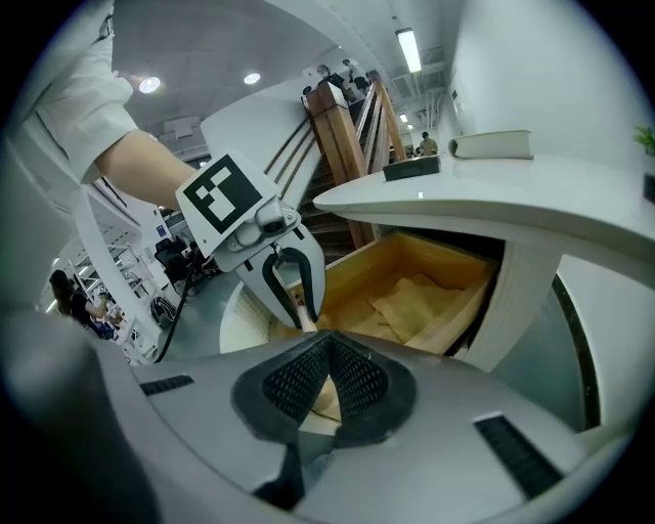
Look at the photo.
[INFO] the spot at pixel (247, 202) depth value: 12.2 cm
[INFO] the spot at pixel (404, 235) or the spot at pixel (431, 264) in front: the spot at pixel (431, 264)
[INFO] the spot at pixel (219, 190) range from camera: 10.8 cm
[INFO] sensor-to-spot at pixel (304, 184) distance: 233.8 cm
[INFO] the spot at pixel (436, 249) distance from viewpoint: 23.9 cm
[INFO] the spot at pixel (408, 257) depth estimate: 32.2 cm
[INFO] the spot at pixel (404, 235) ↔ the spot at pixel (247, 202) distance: 29.3 cm
